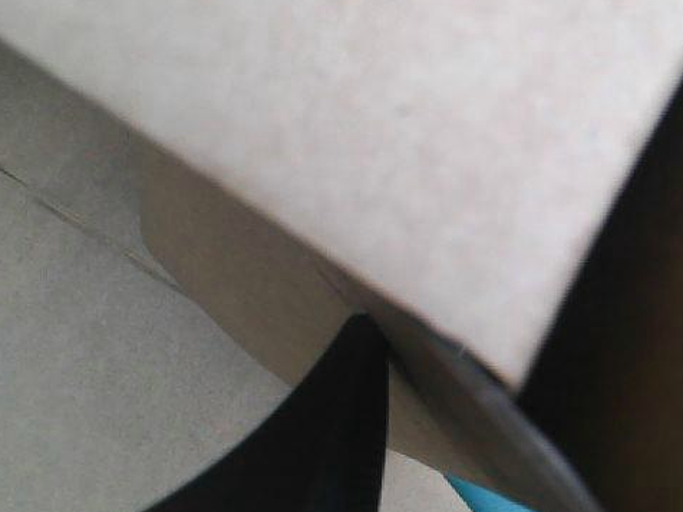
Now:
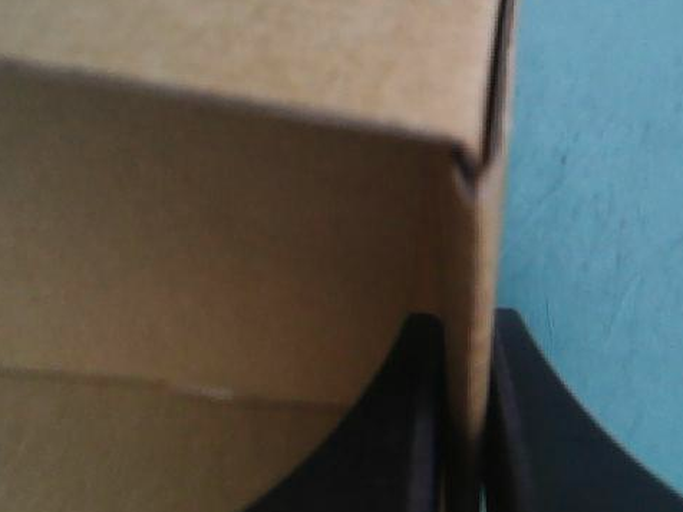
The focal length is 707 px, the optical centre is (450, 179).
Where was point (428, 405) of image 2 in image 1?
on the gripper
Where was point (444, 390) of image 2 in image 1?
on the gripper
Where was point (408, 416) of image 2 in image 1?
on the gripper
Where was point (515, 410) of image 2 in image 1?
on the gripper
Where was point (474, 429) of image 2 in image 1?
on the gripper
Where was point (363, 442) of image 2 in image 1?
on the gripper
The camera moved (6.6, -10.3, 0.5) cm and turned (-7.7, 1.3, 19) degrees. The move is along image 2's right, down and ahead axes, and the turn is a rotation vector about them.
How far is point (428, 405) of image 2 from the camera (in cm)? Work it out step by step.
Same point in image 1: it moves with the camera, so can't triangulate
Estimated depth ≈ 8.9 cm
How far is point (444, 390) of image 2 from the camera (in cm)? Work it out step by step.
Same point in image 1: it moves with the camera, so can't triangulate
Estimated depth ≈ 9.8 cm
